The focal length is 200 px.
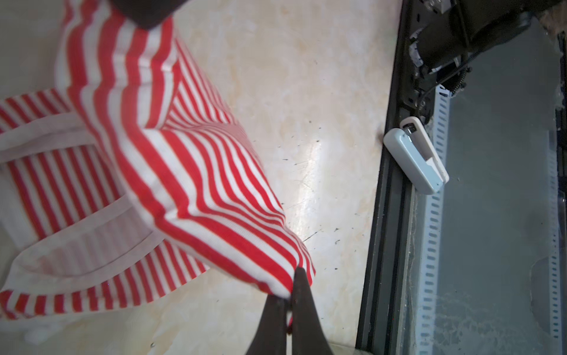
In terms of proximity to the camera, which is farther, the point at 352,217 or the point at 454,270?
the point at 454,270

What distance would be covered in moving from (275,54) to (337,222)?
221 millimetres

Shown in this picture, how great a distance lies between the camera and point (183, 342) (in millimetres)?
191

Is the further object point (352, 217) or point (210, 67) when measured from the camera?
point (352, 217)

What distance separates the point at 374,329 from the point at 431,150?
0.797 feet

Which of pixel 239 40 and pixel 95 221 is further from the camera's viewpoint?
pixel 239 40

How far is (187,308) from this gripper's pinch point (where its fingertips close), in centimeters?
15.8

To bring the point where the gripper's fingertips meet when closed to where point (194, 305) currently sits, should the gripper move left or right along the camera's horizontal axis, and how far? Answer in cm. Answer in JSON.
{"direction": "left", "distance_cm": 9.0}

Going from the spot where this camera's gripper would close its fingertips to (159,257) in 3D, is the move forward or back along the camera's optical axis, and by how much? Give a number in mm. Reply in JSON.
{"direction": "forward", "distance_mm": 96}

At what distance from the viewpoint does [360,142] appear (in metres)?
0.288

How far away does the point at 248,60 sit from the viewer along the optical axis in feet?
0.797

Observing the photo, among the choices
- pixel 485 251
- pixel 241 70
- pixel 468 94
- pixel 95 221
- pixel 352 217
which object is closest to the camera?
pixel 95 221

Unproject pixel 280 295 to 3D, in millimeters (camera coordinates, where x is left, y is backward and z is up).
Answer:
(2, -74, -43)

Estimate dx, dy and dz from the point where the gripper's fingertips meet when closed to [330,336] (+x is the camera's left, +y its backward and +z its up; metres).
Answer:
(-0.056, -0.148, -0.136)

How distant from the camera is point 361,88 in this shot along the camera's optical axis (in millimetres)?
298

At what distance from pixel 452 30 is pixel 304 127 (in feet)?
0.788

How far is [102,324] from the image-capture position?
0.569 feet

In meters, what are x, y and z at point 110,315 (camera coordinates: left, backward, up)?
(0.155, -0.175, -0.119)

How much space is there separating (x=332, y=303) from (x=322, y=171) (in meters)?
0.155

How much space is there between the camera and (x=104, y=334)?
173mm

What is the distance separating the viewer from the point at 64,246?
0.553ft

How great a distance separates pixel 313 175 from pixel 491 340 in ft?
1.356

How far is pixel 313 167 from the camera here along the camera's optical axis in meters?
0.258

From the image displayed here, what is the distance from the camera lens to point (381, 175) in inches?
11.59

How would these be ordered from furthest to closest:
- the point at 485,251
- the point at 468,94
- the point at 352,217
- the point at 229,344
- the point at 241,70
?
the point at 468,94 → the point at 485,251 → the point at 352,217 → the point at 241,70 → the point at 229,344

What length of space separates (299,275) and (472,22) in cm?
34.3

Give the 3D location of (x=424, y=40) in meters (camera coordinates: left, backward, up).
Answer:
(-0.215, -0.304, 0.188)
